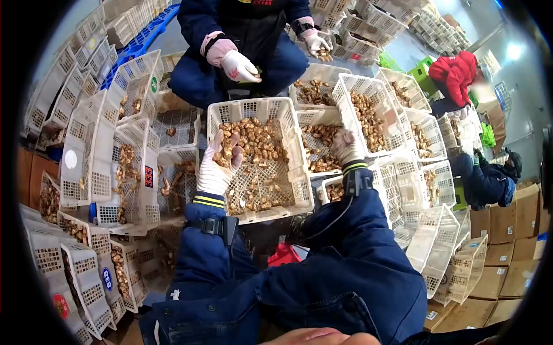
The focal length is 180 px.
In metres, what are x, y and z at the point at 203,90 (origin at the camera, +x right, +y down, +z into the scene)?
(-0.308, -0.298, 0.553)

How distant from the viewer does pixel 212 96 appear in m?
0.627

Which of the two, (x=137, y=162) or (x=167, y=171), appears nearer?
(x=137, y=162)

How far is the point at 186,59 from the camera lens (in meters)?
0.479

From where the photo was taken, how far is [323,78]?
46.00 inches

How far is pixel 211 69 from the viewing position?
55.0cm

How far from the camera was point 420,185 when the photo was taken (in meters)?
0.818

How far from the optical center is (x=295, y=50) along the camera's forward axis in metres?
0.575

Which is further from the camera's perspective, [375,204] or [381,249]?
[375,204]

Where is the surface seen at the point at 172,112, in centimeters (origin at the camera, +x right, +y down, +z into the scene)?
(-73.3, -37.7, 92.5)

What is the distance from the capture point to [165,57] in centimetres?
85.5

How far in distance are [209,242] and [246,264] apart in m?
0.138

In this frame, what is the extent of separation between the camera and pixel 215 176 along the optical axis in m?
0.386

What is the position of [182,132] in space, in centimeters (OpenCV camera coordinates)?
(-62.7, -23.1, 91.2)

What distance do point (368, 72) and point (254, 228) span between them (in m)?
1.822

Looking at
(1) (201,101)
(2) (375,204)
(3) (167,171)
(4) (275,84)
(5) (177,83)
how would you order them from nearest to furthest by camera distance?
1. (2) (375,204)
2. (5) (177,83)
3. (1) (201,101)
4. (4) (275,84)
5. (3) (167,171)

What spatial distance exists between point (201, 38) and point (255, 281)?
667mm

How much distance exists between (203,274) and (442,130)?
2.057 metres

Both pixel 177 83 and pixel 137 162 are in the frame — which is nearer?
pixel 177 83

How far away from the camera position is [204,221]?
35.1cm

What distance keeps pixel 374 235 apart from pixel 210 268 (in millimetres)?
349

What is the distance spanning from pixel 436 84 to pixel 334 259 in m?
2.291

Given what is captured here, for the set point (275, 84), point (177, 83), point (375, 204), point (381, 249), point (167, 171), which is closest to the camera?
point (381, 249)
